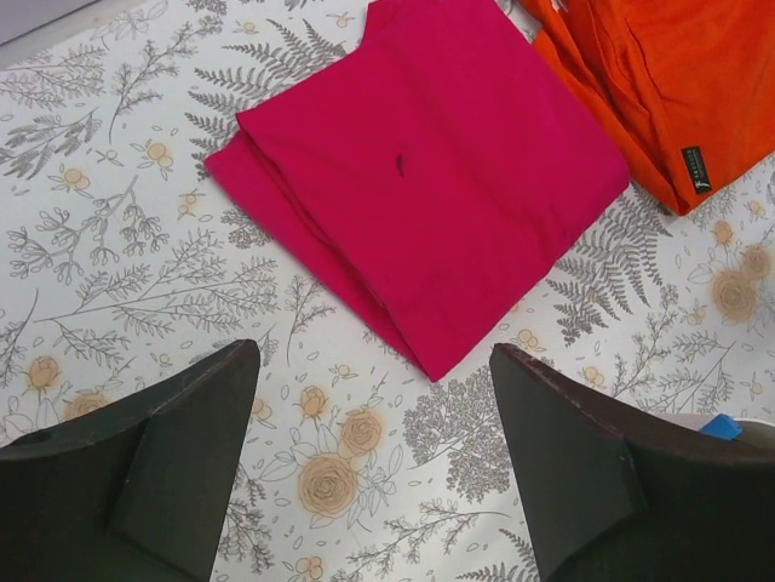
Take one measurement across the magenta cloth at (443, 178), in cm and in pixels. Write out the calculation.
True size ~ 22.0 cm
Endpoints: (329, 67), (542, 276)
Apparent size = sqrt((542 - 329)**2 + (276 - 67)**2) = 298 px
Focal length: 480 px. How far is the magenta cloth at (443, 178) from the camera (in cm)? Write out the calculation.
Depth = focal length * true size / apparent size = 480 * 22.0 / 298 = 35.4 cm
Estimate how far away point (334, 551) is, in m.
0.309
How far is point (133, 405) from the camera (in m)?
0.092
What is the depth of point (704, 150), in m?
0.380
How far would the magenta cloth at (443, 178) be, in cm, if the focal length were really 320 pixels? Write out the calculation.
Depth = focal length * true size / apparent size = 320 * 22.0 / 298 = 23.6 cm
